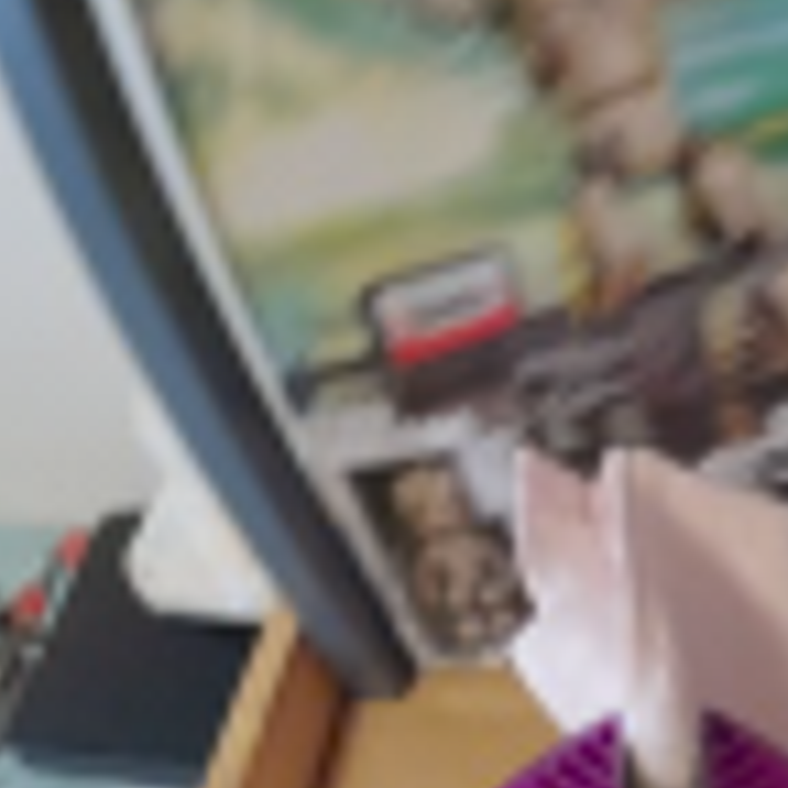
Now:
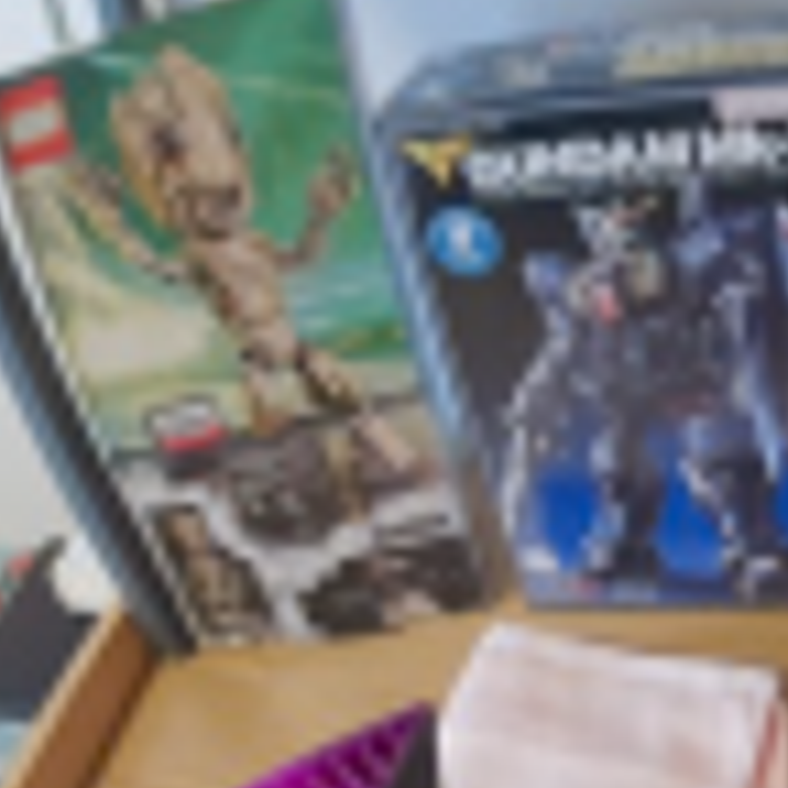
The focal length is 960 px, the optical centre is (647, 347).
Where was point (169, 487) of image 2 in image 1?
[398, 424]
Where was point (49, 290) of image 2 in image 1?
[169, 72]
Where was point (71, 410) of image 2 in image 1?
[208, 303]
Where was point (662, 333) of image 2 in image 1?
out of view
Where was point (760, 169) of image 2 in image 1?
out of view
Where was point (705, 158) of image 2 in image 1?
out of view
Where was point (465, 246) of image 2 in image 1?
out of view
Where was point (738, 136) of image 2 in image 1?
out of view
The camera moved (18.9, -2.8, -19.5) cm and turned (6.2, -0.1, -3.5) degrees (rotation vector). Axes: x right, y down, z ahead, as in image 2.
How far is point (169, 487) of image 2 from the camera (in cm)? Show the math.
Match in image 1: (398, 424)
Lens distortion: too large to triangulate
Estimated depth ≈ 48.8 cm
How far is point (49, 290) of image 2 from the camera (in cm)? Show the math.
Match in image 1: (169, 72)
Lens distortion: too large to triangulate
Estimated depth ≈ 43.0 cm
